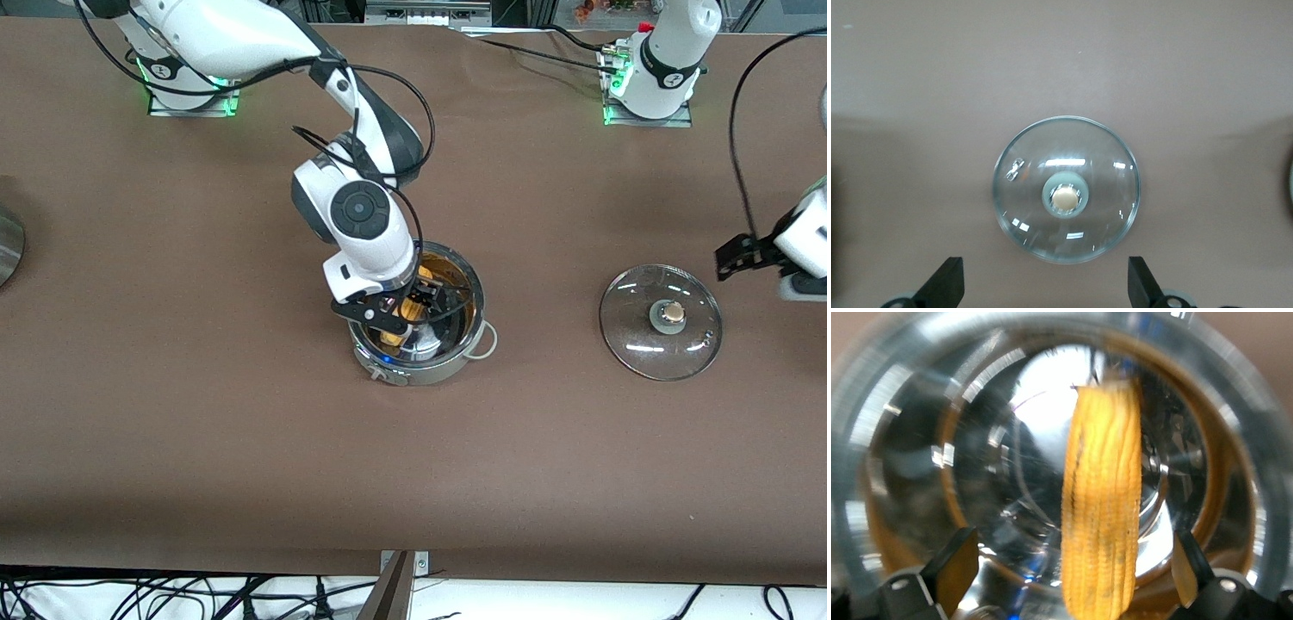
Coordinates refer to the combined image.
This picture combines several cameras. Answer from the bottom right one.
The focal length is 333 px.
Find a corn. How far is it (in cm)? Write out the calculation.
Pixel: (1104, 502)
Edges: (1061, 497), (1140, 501)
Size in the image = √((1140 - 1061)² + (501 - 497)²) = 79 px
Physical size ≈ 4.4 cm
Distance from the camera = focal length × physical size / size in the image = 333 × 4.4 / 79 = 18.5 cm
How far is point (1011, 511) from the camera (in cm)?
26.3
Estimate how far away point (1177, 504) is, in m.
0.263
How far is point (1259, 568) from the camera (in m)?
0.157
